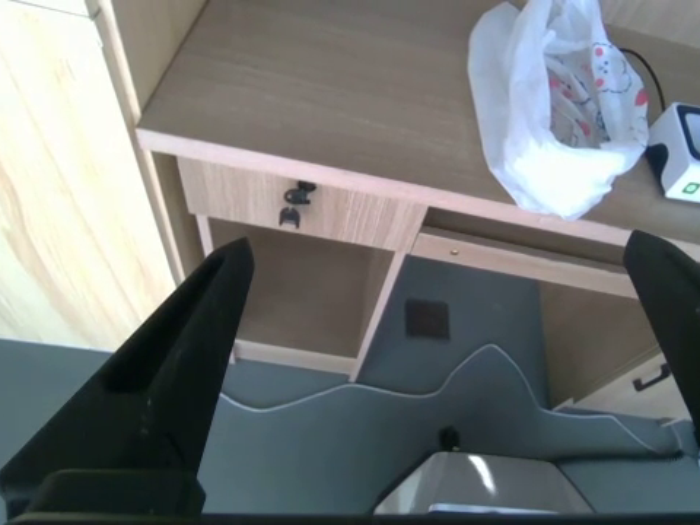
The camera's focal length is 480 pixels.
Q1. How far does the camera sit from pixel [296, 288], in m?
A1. 1.065 m

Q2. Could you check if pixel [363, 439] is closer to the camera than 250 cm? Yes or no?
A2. Yes

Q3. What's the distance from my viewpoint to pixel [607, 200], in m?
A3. 0.545 m

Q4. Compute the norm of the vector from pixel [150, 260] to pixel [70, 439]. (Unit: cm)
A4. 67.2 cm

